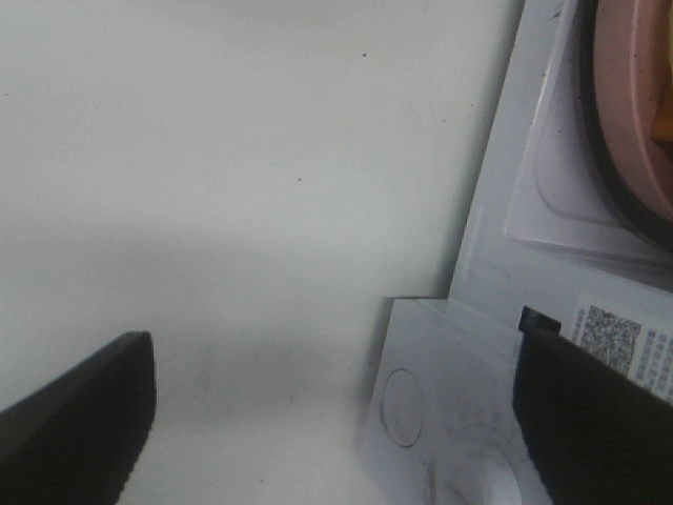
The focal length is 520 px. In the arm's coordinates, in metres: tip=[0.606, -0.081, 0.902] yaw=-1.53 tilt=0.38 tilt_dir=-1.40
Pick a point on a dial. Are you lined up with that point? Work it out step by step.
Dial: pixel (462, 479)
Where the gripper would land: (215, 207)
Gap right in the picture ≈ 0.067 m
Gap up in the picture ≈ -0.085 m
Picture right, in the arm's axes = (cos(yaw), sin(yaw)) = (cos(-1.53), sin(-1.53)) = (0.041, -0.999)
Picture up, in the arm's axes = (-sin(yaw), cos(yaw)) = (0.999, 0.041)
Move = gap right × picture right + gap up × picture up = 0.067 × (0.041, -0.999) + (-0.085) × (0.999, 0.041) = (-0.082, -0.070) m
Goal = tip + move = (0.606, -0.081) + (-0.082, -0.070) = (0.524, -0.151) m
Length of the move = √((-0.082)² + (-0.070)²) = 0.108 m
Lined up (within 0.02 m)? 0.108 ≥ 0.02, so no
